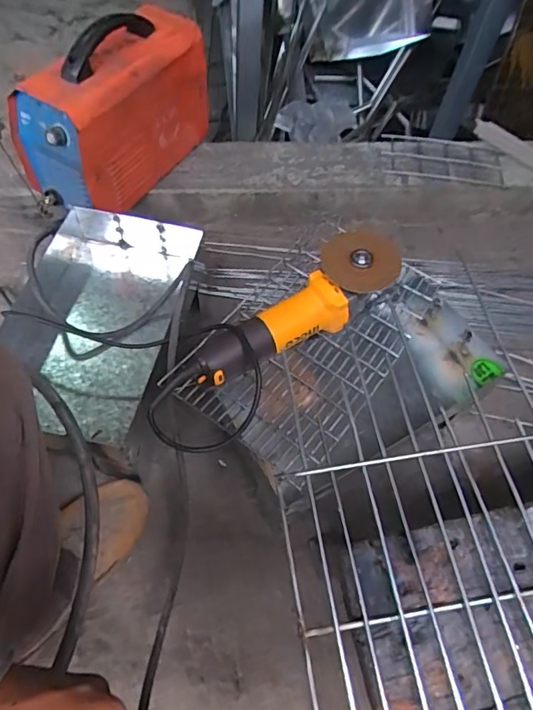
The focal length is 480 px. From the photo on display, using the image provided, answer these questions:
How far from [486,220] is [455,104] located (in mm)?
374

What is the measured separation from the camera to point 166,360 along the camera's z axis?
0.624 metres

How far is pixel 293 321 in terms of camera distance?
1.949ft

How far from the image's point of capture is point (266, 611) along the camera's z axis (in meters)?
0.641

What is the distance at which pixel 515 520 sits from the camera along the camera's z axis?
0.323 m

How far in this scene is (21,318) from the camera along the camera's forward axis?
646mm

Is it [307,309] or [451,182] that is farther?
[451,182]

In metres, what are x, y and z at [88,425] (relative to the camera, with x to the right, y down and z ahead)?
(-0.239, 0.095, 0.644)

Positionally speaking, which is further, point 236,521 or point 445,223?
point 445,223

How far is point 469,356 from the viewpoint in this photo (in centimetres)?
70.9

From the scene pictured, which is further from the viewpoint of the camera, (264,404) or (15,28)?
(15,28)

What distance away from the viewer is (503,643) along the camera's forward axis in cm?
28.7

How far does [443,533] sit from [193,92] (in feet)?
2.591

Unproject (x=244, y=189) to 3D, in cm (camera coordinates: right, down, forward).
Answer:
(-4.1, -30.9, 89.7)

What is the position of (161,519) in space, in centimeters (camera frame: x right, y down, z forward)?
(-15.2, 23.8, 69.3)

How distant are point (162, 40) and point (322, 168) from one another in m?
0.349

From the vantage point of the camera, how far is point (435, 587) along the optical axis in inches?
11.79

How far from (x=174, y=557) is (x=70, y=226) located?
1.733ft

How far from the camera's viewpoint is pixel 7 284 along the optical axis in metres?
0.897

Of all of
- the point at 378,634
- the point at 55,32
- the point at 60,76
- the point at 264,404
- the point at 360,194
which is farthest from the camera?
the point at 55,32

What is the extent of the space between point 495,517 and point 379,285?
1.089 feet

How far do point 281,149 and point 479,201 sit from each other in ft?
1.362

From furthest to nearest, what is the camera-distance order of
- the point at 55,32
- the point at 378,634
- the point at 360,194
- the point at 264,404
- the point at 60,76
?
the point at 55,32, the point at 360,194, the point at 60,76, the point at 264,404, the point at 378,634
